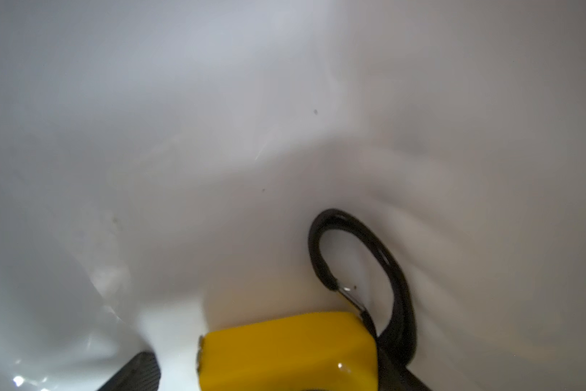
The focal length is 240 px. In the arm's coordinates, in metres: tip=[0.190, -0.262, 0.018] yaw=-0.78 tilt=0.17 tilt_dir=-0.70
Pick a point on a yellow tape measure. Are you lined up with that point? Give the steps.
Yellow tape measure: at (289, 367)
Going straight down, the gripper lands at: (263, 363)
Gap right in the image ≈ 0.006 m
Gap up in the image ≈ 0.017 m
Image right, in the arm's axes = (cos(yaw), sin(yaw)) = (cos(-0.78), sin(-0.78)) = (0.711, -0.703)
Image up, in the arm's axes = (-sin(yaw), cos(yaw)) = (0.703, 0.711)
Move = gap right × image right + gap up × image up = 0.006 × (0.711, -0.703) + 0.017 × (0.703, 0.711) = (0.016, 0.008) m
New position = tip + move = (0.190, -0.262) + (0.016, 0.008) = (0.206, -0.254) m
Length of the move = √(0.016² + 0.008²) = 0.018 m
Lined up (within 0.02 m)? 0.018 < 0.02, so yes
